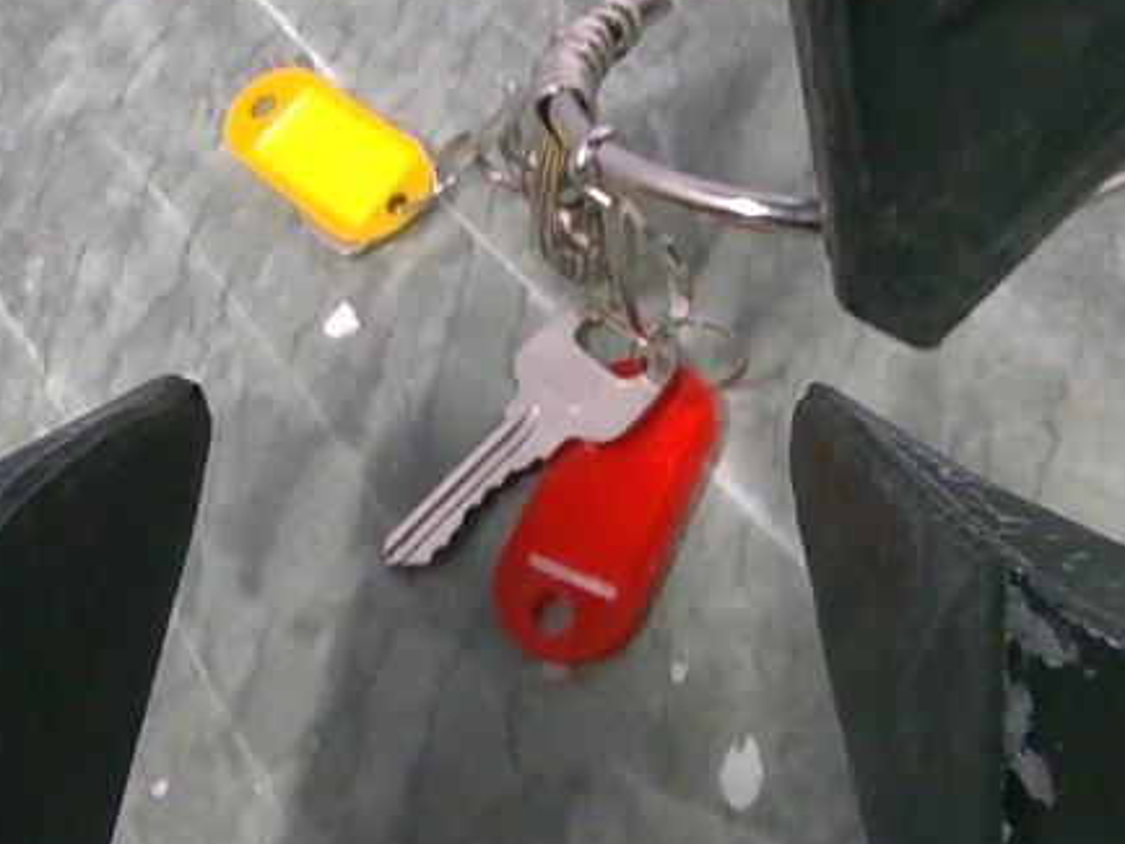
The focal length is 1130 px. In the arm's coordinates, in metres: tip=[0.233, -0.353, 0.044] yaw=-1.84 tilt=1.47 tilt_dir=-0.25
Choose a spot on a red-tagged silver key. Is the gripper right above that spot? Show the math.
Red-tagged silver key: at (578, 403)
Where the gripper would land: (527, 467)
Error right in the image ≈ 0.008 m
Error up in the image ≈ 0.010 m
Image right, in the arm's axes = (cos(yaw), sin(yaw)) = (cos(-1.84), sin(-1.84)) = (-0.266, -0.964)
Image up, in the arm's axes = (-sin(yaw), cos(yaw)) = (0.964, -0.266)
Move = error right · image right + error up · image up = 0.008 · (-0.266, -0.964) + 0.010 · (0.964, -0.266) = (0.008, -0.010) m
New position = tip + move = (0.233, -0.353) + (0.008, -0.010) = (0.241, -0.363) m
Length of the move = √(0.008² + (-0.010)²) = 0.013 m
Lined up (within 0.02 m)? 0.013 < 0.02, so yes
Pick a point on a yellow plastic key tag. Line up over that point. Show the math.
Yellow plastic key tag: at (339, 162)
Where the gripper would land: (527, 467)
Error right in the image ≈ -0.033 m
Error up in the image ≈ 0.056 m
Image right, in the arm's axes = (cos(yaw), sin(yaw)) = (cos(-1.84), sin(-1.84)) = (-0.266, -0.964)
Image up, in the arm's axes = (-sin(yaw), cos(yaw)) = (0.964, -0.266)
Move = error right · image right + error up · image up = -0.033 · (-0.266, -0.964) + 0.056 · (0.964, -0.266) = (0.063, 0.017) m
New position = tip + move = (0.233, -0.353) + (0.063, 0.017) = (0.296, -0.336) m
Length of the move = √(0.063² + 0.017²) = 0.065 m
Lined up before the move (within 0.02 m)? 0.065 ≥ 0.02, so no
